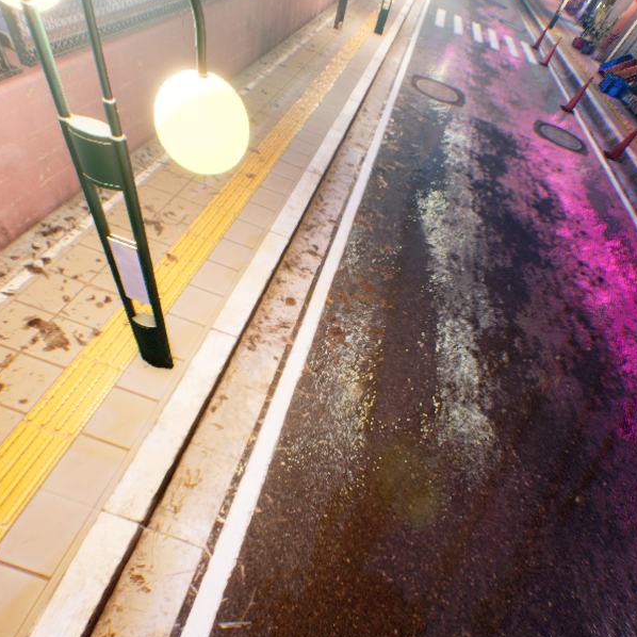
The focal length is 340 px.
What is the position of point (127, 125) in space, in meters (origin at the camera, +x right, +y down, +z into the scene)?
(-1.98, -1.99, 3.56)

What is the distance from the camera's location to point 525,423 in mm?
3200

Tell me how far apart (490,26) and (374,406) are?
19930 mm

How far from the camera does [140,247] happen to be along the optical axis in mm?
1566

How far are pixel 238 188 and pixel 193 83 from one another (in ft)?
10.4

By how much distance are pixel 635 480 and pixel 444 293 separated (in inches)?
96.9

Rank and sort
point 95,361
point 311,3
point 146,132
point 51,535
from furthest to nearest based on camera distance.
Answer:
point 311,3, point 146,132, point 95,361, point 51,535

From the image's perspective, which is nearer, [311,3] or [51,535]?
[51,535]

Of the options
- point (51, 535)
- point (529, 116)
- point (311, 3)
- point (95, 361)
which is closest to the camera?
point (51, 535)

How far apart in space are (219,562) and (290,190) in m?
3.72

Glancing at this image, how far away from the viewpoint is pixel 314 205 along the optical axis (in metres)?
4.43

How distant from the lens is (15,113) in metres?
2.45

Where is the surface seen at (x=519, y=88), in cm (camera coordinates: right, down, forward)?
(595, -680, 1030)

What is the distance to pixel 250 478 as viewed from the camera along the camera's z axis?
2.37m

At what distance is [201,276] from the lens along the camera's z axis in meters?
3.07

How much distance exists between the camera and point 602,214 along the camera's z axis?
21.0ft

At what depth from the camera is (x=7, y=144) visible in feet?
8.09

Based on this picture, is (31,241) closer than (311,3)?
Yes

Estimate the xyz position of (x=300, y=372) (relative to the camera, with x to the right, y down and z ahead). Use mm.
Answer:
(-155, 473, 2966)

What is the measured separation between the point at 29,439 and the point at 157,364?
81 centimetres

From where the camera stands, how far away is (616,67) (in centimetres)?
1278

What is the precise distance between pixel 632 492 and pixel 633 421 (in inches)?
33.3
